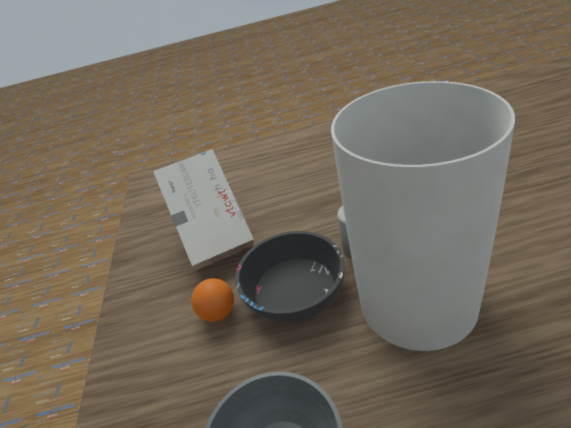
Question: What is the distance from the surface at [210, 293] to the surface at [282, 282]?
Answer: 8 cm

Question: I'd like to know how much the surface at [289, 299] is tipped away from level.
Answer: 0°

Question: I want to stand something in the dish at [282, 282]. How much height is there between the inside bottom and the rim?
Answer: 3 cm

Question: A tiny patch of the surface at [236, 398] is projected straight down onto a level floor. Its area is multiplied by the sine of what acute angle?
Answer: 17°

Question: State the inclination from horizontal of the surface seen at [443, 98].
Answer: 90°

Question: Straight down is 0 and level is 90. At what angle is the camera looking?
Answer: 52°

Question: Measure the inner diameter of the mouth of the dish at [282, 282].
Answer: 10 cm

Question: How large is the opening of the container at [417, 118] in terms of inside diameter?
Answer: 11 cm

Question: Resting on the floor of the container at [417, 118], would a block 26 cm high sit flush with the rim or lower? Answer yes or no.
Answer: no

